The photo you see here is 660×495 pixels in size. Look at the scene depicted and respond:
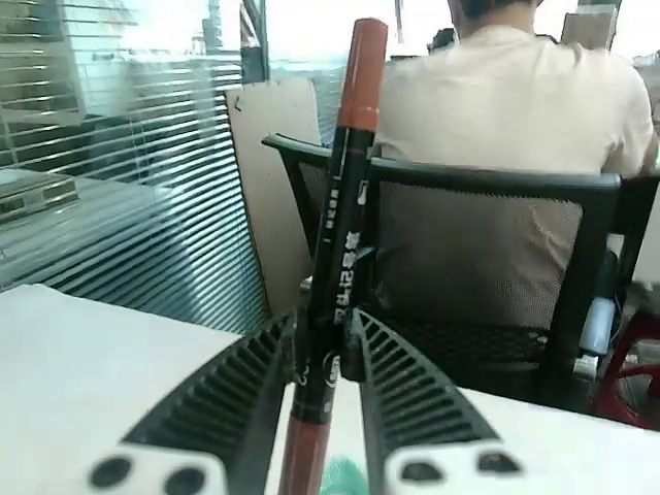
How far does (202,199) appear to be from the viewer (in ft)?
3.501

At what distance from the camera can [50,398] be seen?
513mm

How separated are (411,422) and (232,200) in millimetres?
1104

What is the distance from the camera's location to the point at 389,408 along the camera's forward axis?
9.3 centimetres

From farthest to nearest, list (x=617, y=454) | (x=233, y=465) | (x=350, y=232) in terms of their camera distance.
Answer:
(x=617, y=454)
(x=350, y=232)
(x=233, y=465)

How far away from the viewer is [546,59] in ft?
2.301

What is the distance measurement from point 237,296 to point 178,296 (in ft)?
0.671

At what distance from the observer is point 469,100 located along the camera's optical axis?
0.717m

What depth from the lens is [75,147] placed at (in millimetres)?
799

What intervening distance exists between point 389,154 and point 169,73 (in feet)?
1.634

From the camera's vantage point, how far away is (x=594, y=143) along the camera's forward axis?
0.674 metres

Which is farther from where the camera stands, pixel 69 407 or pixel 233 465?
pixel 69 407

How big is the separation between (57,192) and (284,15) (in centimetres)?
78.2

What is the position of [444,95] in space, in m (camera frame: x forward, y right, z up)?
(0.730, 0.188, 0.226)

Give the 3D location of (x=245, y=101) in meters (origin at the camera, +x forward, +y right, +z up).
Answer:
(1.016, -0.169, 0.301)

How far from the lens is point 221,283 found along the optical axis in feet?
3.755

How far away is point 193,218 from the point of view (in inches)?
41.23

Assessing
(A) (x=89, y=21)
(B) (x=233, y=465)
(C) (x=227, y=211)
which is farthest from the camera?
(C) (x=227, y=211)

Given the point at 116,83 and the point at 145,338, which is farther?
the point at 116,83

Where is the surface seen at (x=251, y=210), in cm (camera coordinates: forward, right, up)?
(104.2, -16.3, 6.6)

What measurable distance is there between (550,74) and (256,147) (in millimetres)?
601

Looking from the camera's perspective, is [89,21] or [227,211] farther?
[227,211]

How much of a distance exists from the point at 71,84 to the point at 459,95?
63.0 centimetres
